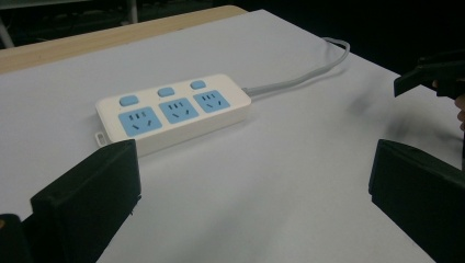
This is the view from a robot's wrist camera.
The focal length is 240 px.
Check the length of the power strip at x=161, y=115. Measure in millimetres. 164 mm
